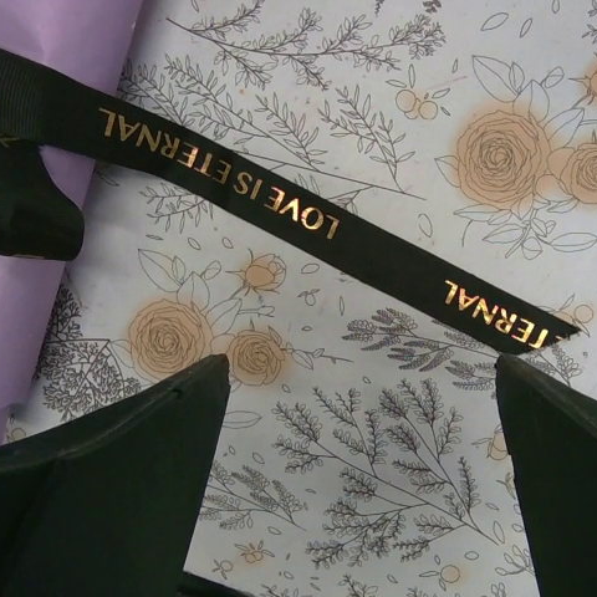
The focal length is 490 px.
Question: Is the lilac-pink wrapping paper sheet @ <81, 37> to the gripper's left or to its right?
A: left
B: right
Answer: A: left

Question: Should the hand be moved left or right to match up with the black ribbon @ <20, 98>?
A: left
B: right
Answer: A: left

